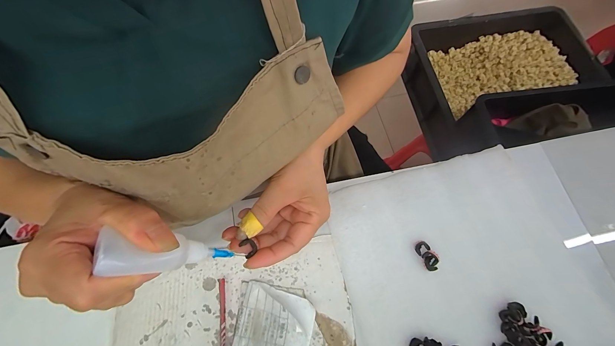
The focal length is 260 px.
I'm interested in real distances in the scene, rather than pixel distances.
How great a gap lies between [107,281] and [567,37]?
1002mm

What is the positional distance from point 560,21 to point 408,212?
30.20 inches

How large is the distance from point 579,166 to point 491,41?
510 mm

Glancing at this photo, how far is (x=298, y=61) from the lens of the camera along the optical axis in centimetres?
18.4

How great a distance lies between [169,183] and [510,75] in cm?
85.2

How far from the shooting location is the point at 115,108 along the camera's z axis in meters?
0.170

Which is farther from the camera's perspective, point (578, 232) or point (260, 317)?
point (578, 232)

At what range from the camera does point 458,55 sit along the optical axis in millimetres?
723

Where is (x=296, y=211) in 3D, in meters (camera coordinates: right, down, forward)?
(-0.010, 0.035, 0.240)

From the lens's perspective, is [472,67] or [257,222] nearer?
[257,222]

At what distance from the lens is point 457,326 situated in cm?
26.6

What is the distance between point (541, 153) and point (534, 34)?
0.588m

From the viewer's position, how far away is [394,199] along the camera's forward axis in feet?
1.011

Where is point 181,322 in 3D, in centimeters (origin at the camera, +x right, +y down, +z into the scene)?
(-12.7, 15.0, 26.1)

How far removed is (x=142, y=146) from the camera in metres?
0.186

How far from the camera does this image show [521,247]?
29.5cm

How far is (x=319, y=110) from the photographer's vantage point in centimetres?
21.7

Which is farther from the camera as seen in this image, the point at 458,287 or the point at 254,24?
the point at 458,287

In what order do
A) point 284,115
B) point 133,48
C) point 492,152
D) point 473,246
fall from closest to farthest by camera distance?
point 133,48 < point 284,115 < point 473,246 < point 492,152

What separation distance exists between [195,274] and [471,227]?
0.308m

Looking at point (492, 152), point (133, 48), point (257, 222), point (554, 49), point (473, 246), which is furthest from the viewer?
point (554, 49)

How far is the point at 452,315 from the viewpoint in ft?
0.889

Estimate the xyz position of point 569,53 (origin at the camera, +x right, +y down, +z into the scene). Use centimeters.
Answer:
(66.1, -30.1, 65.8)
